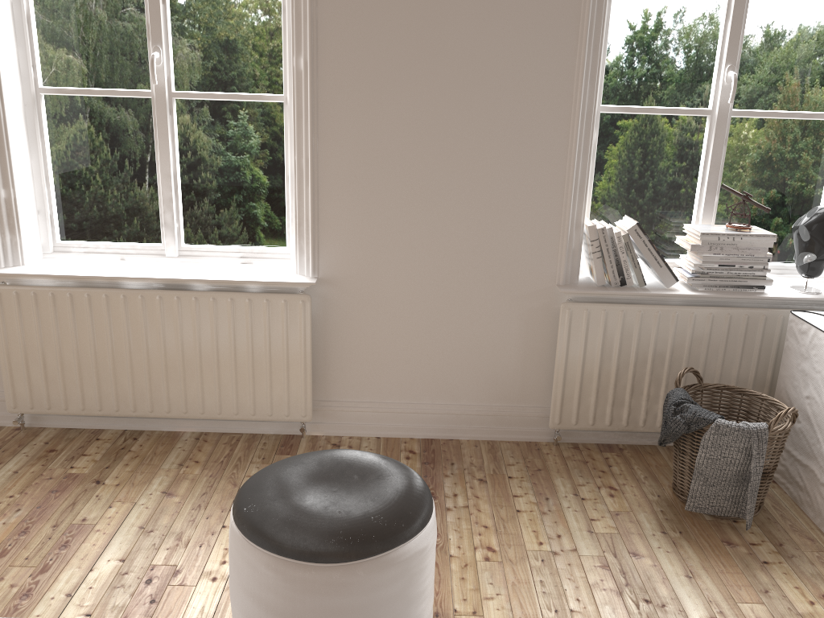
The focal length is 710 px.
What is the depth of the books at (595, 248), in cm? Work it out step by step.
Edges: (586, 219), (600, 285)
Real size: about 26.5 cm
Apparent size = sqrt((600 - 586)^2 + (285 - 219)^2) = 67 px
Distance = focal length * real size / apparent size = 710 * 26.5 / 67 = 280.8 cm
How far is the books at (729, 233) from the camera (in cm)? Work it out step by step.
Edges: (684, 232), (777, 235)
Real size: about 35.8 cm
Apparent size = sqrt((777 - 684)^2 + (235 - 232)^2) = 93 px
Distance = focal length * real size / apparent size = 710 * 35.8 / 93 = 273.3 cm
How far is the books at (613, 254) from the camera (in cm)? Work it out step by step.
Edges: (603, 222), (619, 285)
Real size: about 25.5 cm
Apparent size = sqrt((619 - 603)^2 + (285 - 222)^2) = 65 px
Distance = focal length * real size / apparent size = 710 * 25.5 / 65 = 278.5 cm
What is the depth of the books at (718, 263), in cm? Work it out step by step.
Edges: (679, 258), (768, 264)
Real size: about 35.0 cm
Apparent size = sqrt((768 - 679)^2 + (264 - 258)^2) = 89 px
Distance = focal length * real size / apparent size = 710 * 35.0 / 89 = 279.2 cm
